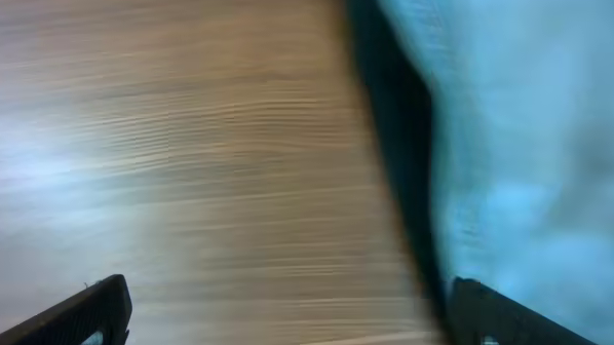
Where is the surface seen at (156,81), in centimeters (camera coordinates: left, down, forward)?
(10.2, -6.2, 22.2)

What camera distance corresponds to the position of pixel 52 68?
0.223 m

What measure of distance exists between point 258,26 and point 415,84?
0.113m

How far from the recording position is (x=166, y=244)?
0.700 feet

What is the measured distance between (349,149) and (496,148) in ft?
0.306

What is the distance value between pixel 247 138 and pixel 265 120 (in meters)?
0.016

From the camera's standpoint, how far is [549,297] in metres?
0.206

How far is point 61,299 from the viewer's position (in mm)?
211

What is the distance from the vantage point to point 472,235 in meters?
0.211

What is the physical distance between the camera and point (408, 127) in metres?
0.218

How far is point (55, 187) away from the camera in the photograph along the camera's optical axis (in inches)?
8.52

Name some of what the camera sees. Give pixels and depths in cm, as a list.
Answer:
- denim (514, 150): 21.5 cm

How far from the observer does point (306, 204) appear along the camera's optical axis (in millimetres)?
216

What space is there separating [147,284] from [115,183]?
7.0cm

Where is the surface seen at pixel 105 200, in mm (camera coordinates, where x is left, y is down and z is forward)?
(134, 19, 216)
